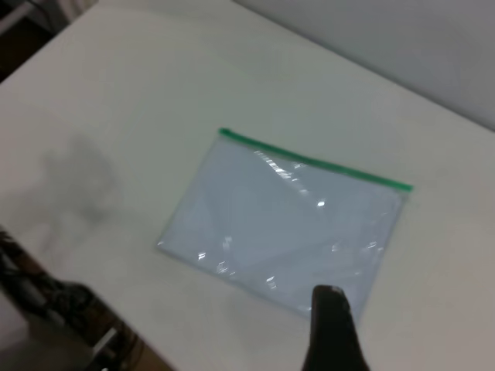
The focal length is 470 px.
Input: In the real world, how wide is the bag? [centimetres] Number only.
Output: 31.3
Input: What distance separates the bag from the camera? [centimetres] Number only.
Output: 70.3
